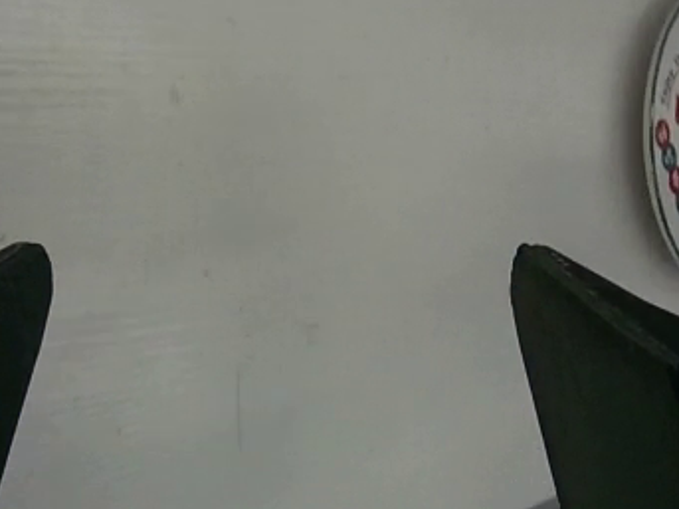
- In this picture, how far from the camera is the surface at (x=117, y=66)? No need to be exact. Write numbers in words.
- twenty-five centimetres
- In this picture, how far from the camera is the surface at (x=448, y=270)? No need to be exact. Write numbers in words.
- thirty-six centimetres
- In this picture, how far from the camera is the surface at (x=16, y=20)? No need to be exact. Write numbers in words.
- twenty-three centimetres
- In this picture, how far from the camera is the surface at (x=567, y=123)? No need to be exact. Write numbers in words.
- forty-one centimetres
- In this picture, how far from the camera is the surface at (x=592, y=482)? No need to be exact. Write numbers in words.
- twelve centimetres
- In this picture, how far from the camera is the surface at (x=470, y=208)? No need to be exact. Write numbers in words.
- thirty-seven centimetres
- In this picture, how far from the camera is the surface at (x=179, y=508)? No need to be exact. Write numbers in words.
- twenty-eight centimetres
